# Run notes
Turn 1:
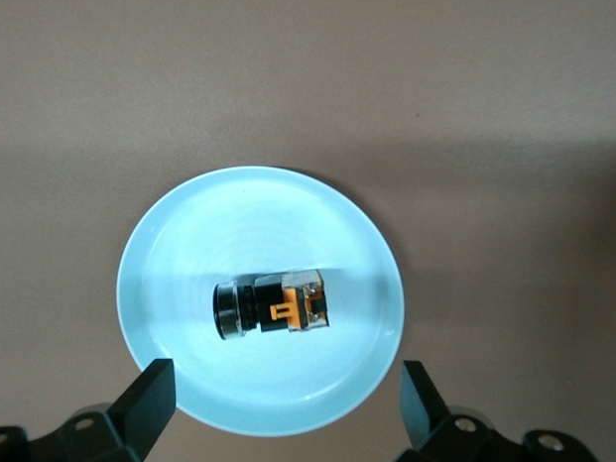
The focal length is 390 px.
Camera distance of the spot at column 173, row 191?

23.7 cm.

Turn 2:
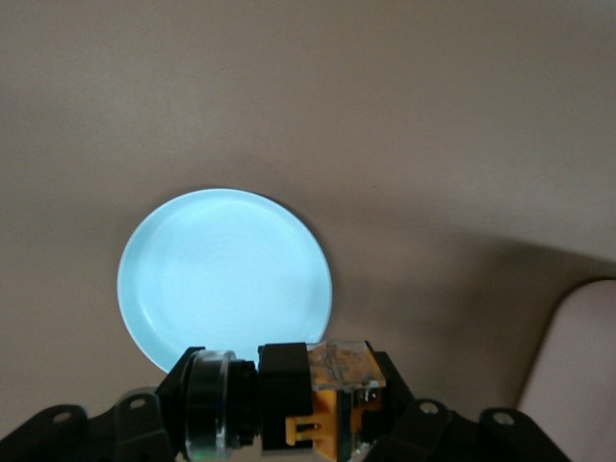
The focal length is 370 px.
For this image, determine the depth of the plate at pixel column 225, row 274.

33.5 cm.

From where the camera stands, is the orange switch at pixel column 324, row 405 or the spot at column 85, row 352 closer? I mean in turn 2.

The orange switch at pixel column 324, row 405.

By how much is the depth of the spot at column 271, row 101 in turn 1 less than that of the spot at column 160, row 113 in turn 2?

7.3 cm.

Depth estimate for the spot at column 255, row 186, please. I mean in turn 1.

24.1 cm.

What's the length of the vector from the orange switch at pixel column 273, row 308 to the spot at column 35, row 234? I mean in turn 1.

17.6 cm.

